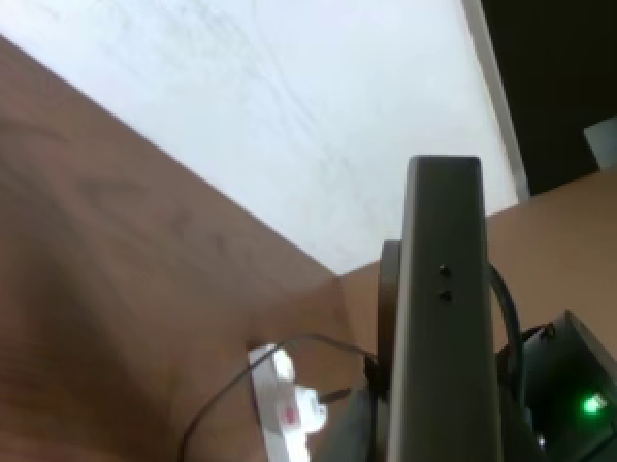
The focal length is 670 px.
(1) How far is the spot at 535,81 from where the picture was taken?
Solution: Judging by eye, the spot at 535,81 is 110.3 cm from the camera.
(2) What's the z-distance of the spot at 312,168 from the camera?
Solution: In this image, the depth of the spot at 312,168 is roughly 88.7 cm.
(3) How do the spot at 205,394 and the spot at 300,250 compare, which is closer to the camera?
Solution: The nearer to the camera, of the spot at 205,394 and the spot at 300,250, is the spot at 205,394.
